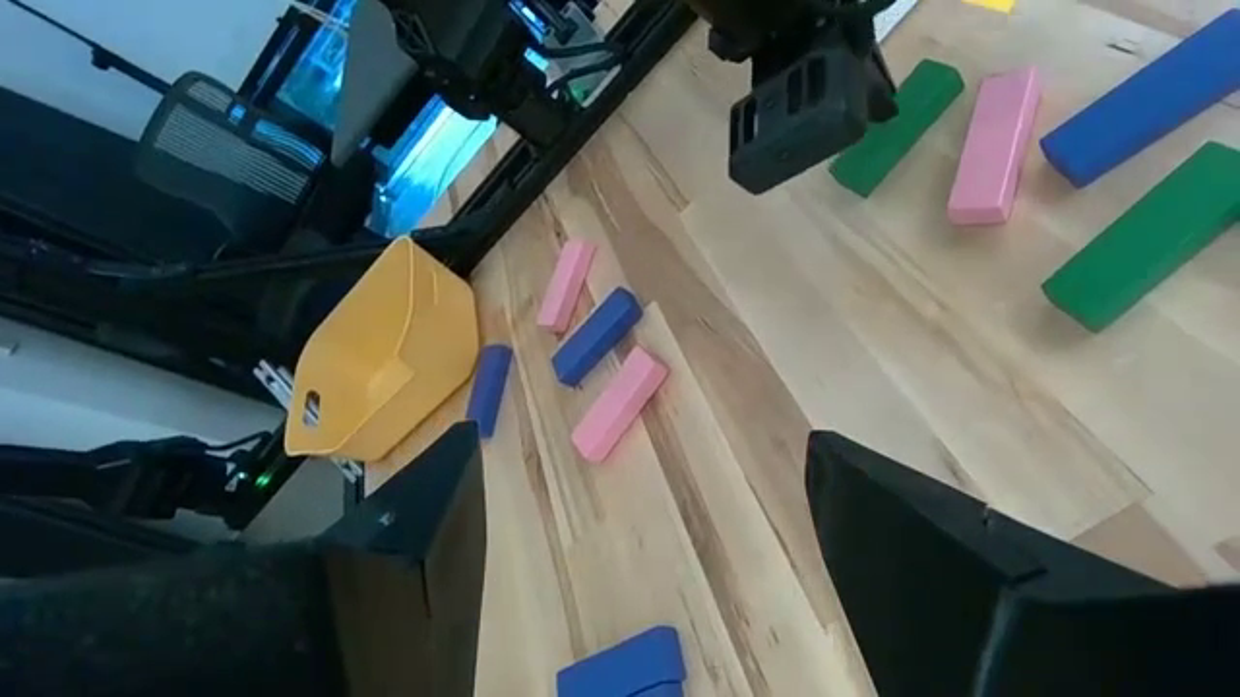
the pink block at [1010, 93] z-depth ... 29.1 cm
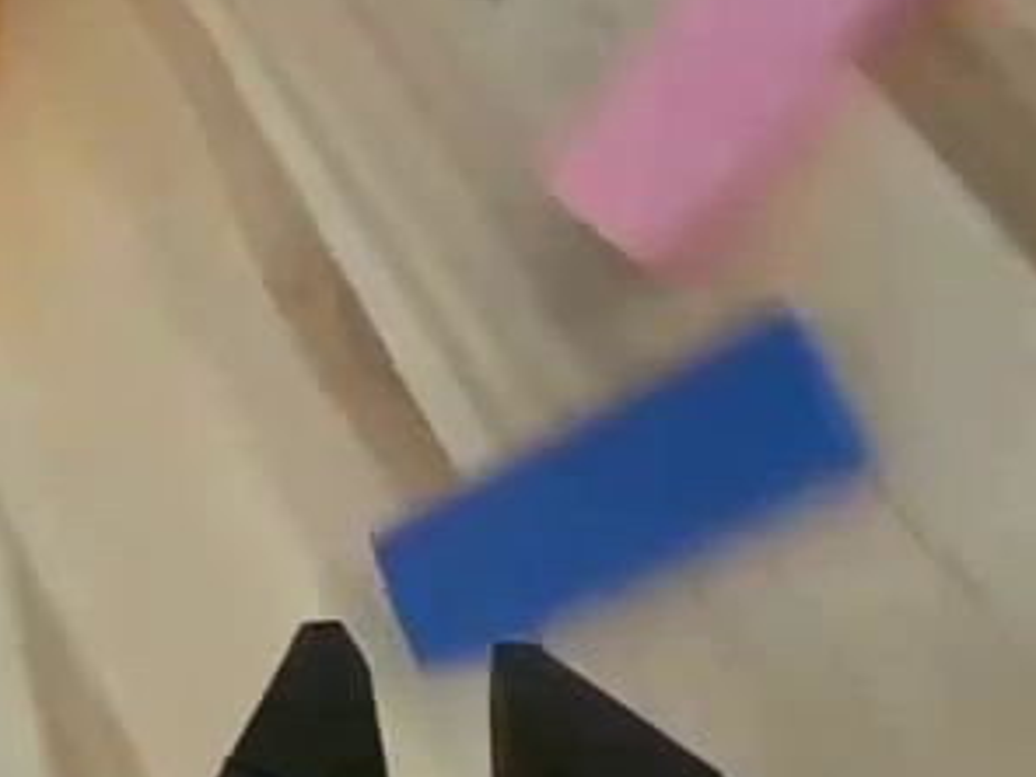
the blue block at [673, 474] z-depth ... 17.4 cm
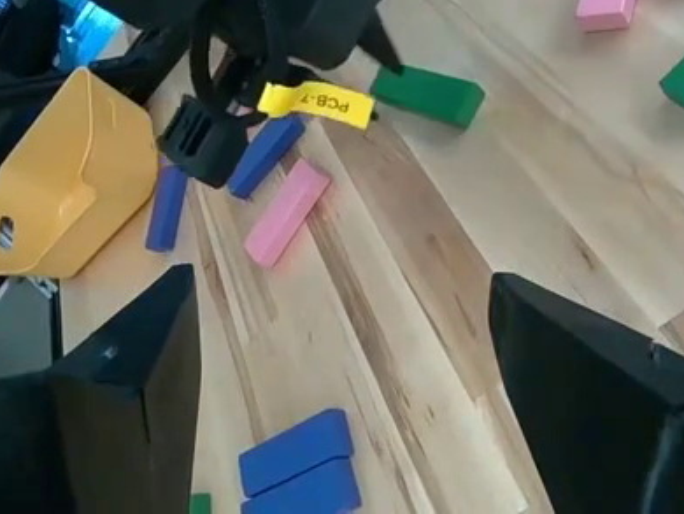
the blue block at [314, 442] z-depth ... 31.1 cm
